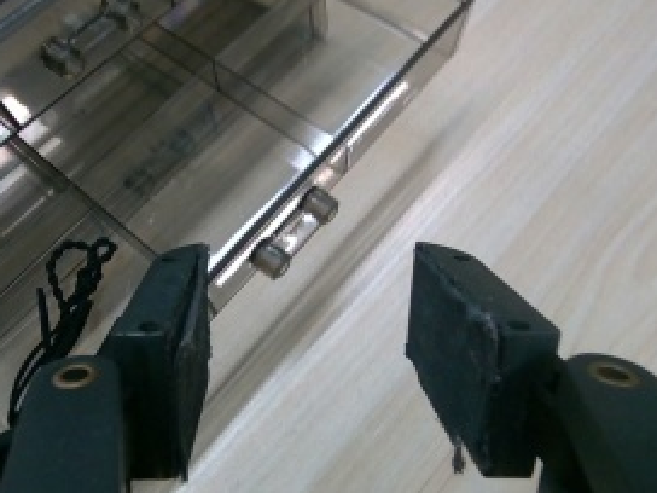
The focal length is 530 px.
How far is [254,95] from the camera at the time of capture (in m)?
0.256

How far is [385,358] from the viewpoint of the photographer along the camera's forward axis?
0.648 ft

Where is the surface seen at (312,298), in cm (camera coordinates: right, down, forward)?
(-0.7, 2.1, 21.0)

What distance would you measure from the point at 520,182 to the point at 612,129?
0.050m

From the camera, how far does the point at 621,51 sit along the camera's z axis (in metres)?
0.265

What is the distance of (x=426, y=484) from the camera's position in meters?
0.177

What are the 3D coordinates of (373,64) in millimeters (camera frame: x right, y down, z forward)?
(22, -92, 269)

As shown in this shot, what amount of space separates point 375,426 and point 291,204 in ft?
0.274

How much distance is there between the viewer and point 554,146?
0.786ft

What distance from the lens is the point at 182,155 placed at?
0.242m

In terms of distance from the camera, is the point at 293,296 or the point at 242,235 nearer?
the point at 242,235

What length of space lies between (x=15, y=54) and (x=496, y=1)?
0.241 meters

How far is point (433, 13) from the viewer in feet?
0.655

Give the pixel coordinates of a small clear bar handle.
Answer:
[295, 233]

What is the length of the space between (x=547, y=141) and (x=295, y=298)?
131 mm

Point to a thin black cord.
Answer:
(68, 296)

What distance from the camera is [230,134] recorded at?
0.820 ft

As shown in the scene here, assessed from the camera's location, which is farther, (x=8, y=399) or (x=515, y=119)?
(x=515, y=119)

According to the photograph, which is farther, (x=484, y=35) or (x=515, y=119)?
(x=484, y=35)
